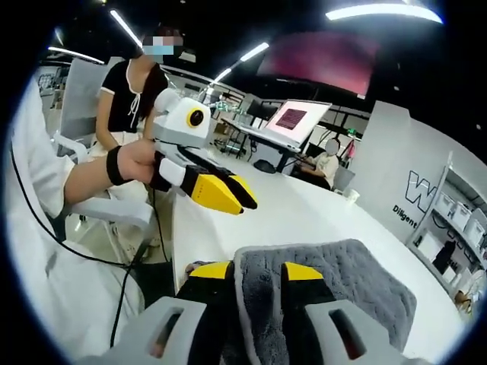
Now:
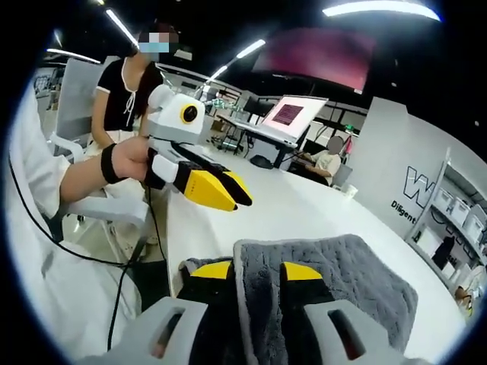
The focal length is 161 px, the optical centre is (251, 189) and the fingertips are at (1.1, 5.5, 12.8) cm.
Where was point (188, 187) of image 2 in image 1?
[195, 191]
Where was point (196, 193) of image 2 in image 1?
[203, 197]
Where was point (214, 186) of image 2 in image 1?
[220, 190]
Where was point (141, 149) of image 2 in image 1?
[147, 152]
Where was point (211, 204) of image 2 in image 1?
[218, 208]
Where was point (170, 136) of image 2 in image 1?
[176, 140]
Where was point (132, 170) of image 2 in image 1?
[137, 172]
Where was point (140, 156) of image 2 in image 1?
[146, 159]
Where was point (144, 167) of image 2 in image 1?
[150, 170]
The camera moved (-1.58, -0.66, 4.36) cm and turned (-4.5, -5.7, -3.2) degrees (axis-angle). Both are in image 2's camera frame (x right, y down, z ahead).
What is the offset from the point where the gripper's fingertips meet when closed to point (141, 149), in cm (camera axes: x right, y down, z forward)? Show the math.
Same point in image 1: (147, 152)
Lens distortion: too large to triangulate
Depth ≈ 15.7 cm
Right of the camera ≈ -13.4 cm
Down from the camera ≈ -4.9 cm
Offset = (right, down, depth) - fingertips = (-13.4, -4.9, 15.7) - (1.1, 5.5, 12.8) = (-14.5, -10.4, 2.9) cm
Between the fingers? no
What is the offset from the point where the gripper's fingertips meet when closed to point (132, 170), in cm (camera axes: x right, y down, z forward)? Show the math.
Same point in image 1: (137, 172)
Lens distortion: too large to triangulate
Depth ≈ 16.4 cm
Right of the camera ≈ -15.4 cm
Down from the camera ≈ -2.4 cm
Offset = (right, down, depth) - fingertips = (-15.4, -2.4, 16.4) - (1.1, 5.5, 12.8) = (-16.5, -7.9, 3.6) cm
Between the fingers? no
